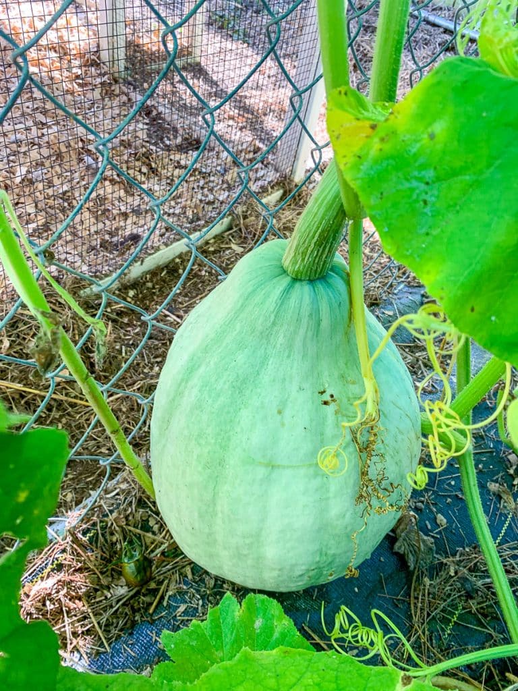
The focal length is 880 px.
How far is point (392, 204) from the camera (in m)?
0.461
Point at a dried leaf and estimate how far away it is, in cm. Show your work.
Location: (413, 542)
Edges: (401, 516), (424, 566)
Size in the image = sqrt((424 - 401)^2 + (566 - 516)^2) = 55 px
True size: about 5.7 cm
Distance = focal length * true size / size in the image = 880 * 5.7 / 55 = 91.2 cm
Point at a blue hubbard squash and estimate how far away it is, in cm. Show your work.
Location: (275, 428)
Edges: (272, 588), (278, 239)
Size in the image = sqrt((278 - 272)^2 + (588 - 239)^2) = 349 px
True size: about 27.7 cm
Distance = focal length * true size / size in the image = 880 * 27.7 / 349 = 69.8 cm
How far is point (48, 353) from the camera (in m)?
0.571
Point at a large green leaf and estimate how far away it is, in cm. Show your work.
Location: (226, 637)
Edges: (154, 670), (286, 616)
Size in the image = sqrt((286 - 154)^2 + (670 - 616)^2) = 143 px
True size: about 11.5 cm
Distance = focal length * true size / size in the image = 880 * 11.5 / 143 = 70.8 cm
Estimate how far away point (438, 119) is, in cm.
45.7
